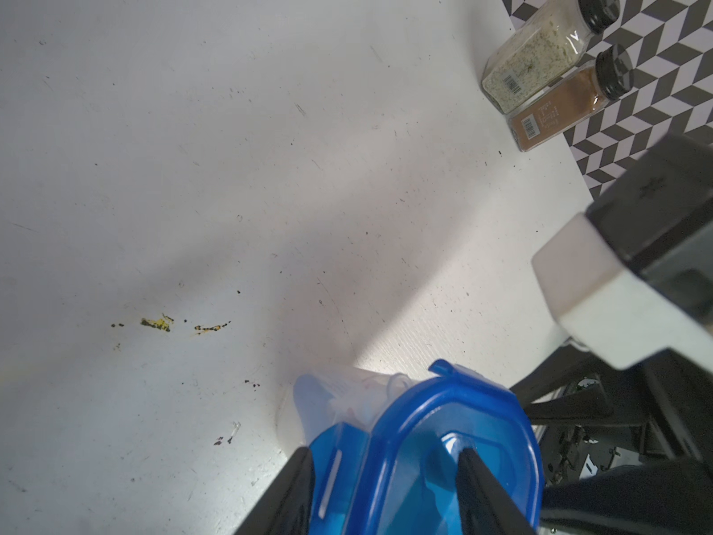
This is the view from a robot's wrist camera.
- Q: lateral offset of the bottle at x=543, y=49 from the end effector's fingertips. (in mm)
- It comes to 162 mm to the right.
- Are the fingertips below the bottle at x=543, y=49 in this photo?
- Yes.
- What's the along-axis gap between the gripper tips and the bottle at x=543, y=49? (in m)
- About 0.288 m, forward only.
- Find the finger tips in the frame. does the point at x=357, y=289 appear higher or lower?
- In the frame, the point at x=357, y=289 appears higher than the finger tips.
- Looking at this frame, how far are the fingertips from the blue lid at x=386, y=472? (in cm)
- roughly 0.6 cm
